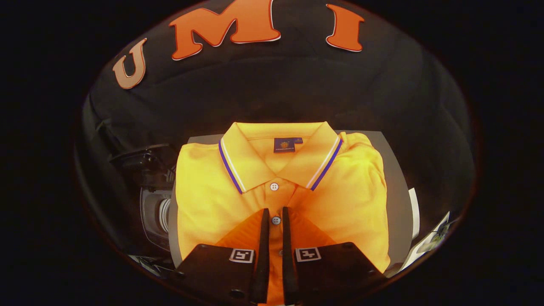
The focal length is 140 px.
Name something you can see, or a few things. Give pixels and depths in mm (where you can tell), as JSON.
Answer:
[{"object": "grey board", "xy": [397, 191]}, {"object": "dark machine", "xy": [151, 204]}, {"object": "folded yellow polo shirt", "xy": [212, 199], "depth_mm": 147}]

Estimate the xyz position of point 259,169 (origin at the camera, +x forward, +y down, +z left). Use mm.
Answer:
(170, 20, 20)

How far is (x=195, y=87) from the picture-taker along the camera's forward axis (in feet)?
1.378

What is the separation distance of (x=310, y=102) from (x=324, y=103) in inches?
2.73

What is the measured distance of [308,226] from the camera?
0.101 m

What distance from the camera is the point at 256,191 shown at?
160mm

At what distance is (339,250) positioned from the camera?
5.6 cm

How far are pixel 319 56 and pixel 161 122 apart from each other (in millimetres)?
842

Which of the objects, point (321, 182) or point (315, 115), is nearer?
point (321, 182)

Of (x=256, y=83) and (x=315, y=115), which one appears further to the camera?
(x=315, y=115)

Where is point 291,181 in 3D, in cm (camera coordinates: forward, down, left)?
(16.1, 3.5, -1.9)

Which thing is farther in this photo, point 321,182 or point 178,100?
point 178,100

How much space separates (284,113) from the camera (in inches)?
24.34

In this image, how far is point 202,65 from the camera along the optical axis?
33.7 cm

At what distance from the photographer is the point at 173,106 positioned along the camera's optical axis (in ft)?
1.531

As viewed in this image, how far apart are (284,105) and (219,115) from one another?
308 millimetres

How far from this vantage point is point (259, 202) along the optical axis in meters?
0.152

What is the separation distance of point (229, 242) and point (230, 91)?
568 mm
